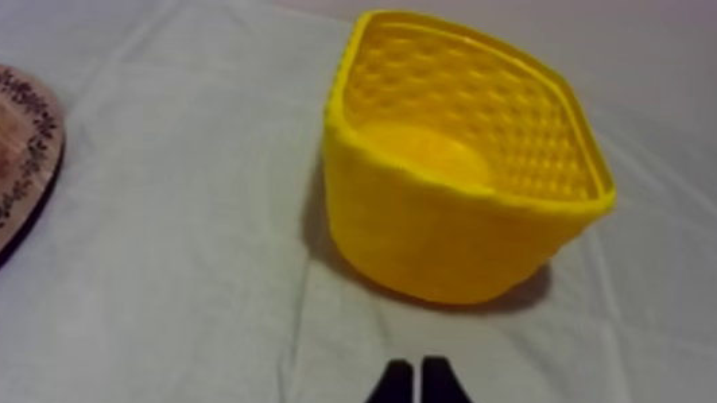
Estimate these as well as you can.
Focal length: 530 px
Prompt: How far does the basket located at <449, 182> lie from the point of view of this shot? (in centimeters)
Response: 23.9 cm

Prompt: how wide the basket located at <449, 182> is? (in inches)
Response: 6.1 in

